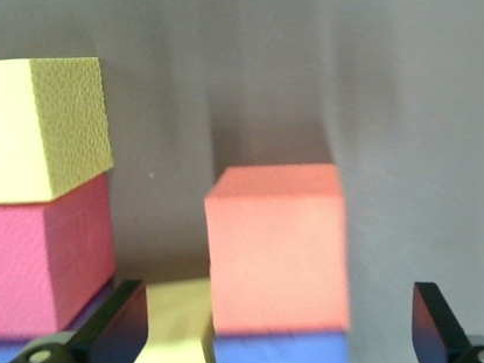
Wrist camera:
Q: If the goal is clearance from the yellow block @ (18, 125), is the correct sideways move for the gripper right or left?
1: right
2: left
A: 1: right
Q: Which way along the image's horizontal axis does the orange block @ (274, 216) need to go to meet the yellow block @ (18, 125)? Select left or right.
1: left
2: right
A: 1: left
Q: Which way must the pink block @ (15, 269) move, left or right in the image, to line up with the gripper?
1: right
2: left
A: 1: right
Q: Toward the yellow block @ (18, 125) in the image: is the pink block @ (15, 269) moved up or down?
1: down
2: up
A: 2: up
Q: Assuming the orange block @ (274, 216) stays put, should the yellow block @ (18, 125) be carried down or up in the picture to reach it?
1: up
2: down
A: 2: down
